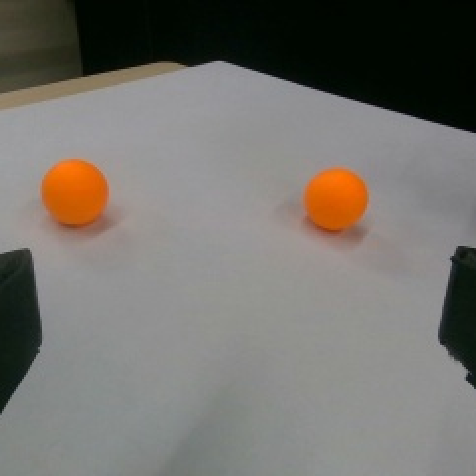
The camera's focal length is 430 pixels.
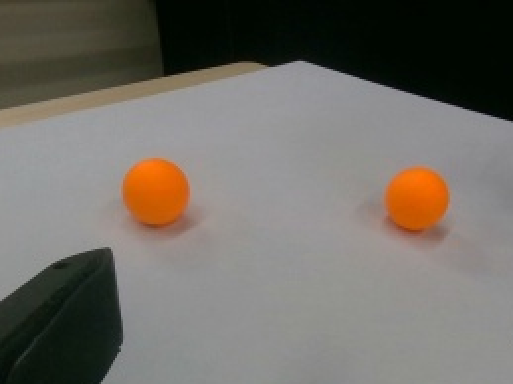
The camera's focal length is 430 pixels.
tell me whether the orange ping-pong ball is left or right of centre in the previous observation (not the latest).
left

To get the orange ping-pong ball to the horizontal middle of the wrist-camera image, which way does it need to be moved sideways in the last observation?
right

